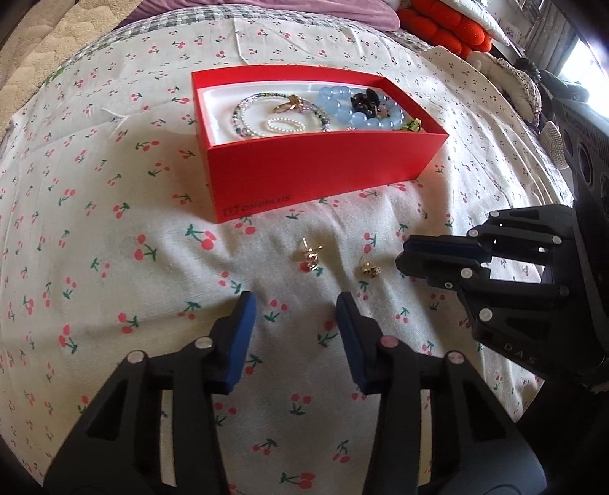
Of the spot at (392, 372) and the spot at (165, 144), the one in front from the camera's view is the spot at (392, 372).
The camera depth at the spot at (249, 395) is 97 mm.
Between the spot at (385, 225) and the spot at (310, 344), the one closer to the camera is the spot at (310, 344).
The actual distance between the spot at (249, 395) and the spot at (310, 344) is close to 43 mm.
As for the spot at (256, 329) and the spot at (257, 83), the farther away is the spot at (257, 83).
